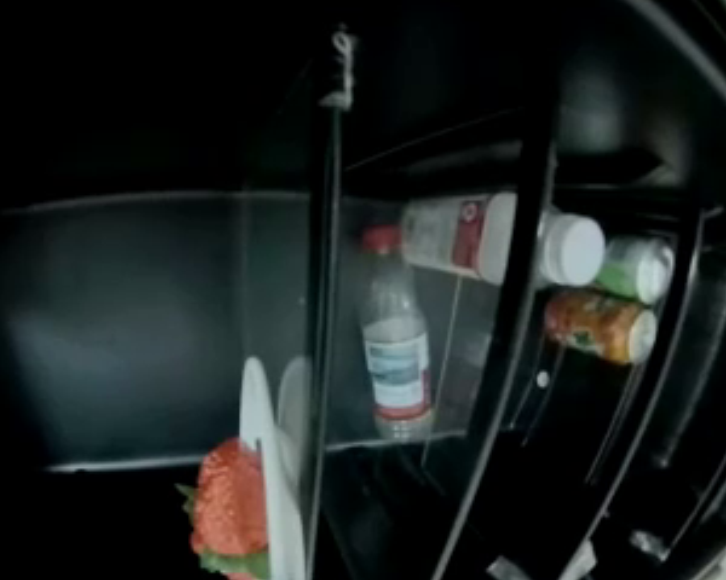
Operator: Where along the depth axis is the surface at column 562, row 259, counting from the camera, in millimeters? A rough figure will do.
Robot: 219 mm
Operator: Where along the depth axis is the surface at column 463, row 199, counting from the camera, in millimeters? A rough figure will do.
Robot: 282 mm
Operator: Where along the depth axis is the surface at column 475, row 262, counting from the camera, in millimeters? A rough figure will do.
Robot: 267 mm
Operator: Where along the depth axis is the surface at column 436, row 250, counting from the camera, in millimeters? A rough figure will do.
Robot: 312 mm
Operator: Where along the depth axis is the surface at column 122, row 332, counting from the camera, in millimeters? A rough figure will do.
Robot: 290 mm
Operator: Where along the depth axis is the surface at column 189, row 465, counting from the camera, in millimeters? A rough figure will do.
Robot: 320 mm
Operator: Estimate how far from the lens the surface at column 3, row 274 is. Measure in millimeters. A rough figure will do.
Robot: 242 mm
